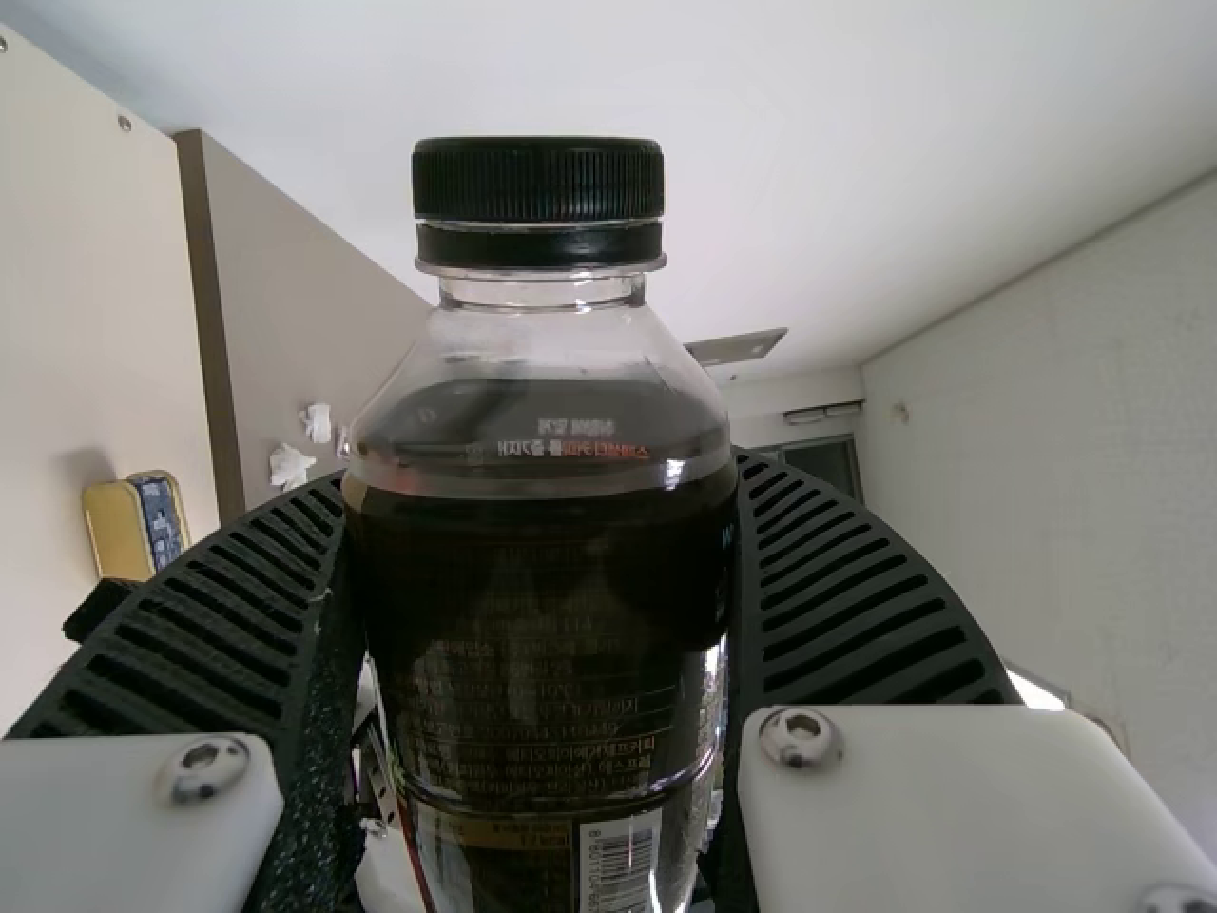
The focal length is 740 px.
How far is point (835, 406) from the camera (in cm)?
289.2
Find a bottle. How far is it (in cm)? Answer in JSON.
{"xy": [539, 485], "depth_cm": 9.5}
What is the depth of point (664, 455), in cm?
9.9
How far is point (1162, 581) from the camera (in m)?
1.622
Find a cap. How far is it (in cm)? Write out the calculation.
Location: (535, 200)
Edges: (538, 137), (538, 267)
Apparent size = 267 − 137 = 130 px
Real size ≈ 1.6 cm
Depth = focal length × real size / apparent size = 740 × 1.6 / 130 = 9.1 cm
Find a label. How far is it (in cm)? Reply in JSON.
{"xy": [611, 841], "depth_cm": 11.0}
